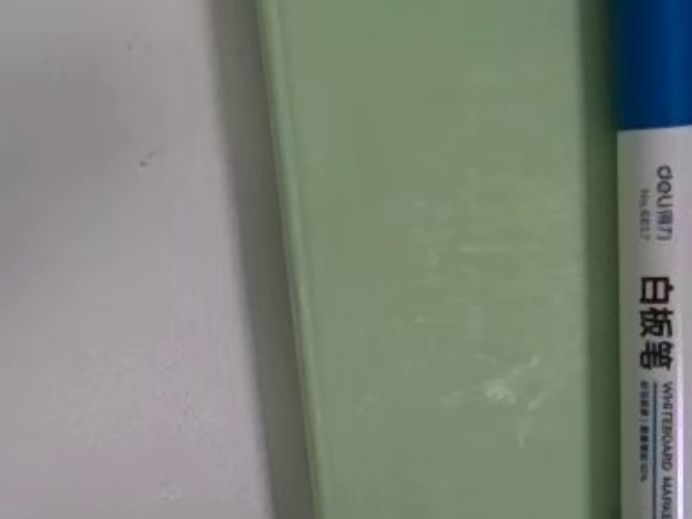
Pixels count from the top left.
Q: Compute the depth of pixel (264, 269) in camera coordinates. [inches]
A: 8.8
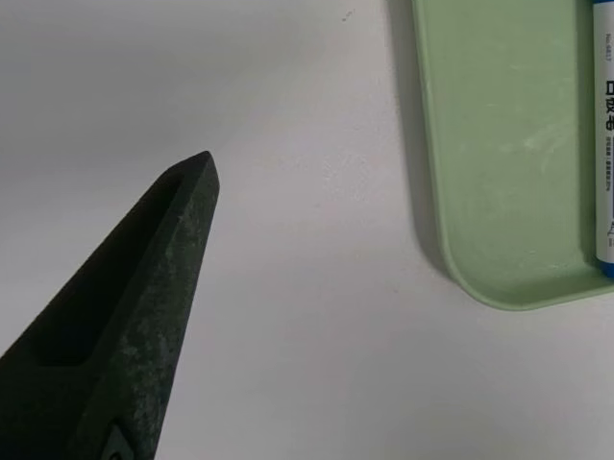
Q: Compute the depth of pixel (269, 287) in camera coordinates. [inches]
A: 9.4
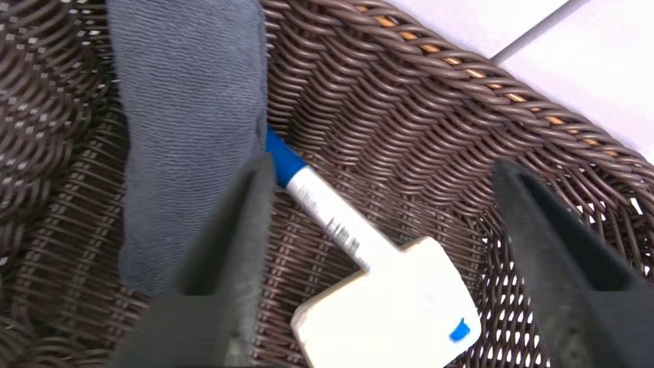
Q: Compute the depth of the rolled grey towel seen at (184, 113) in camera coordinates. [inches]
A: 6.0
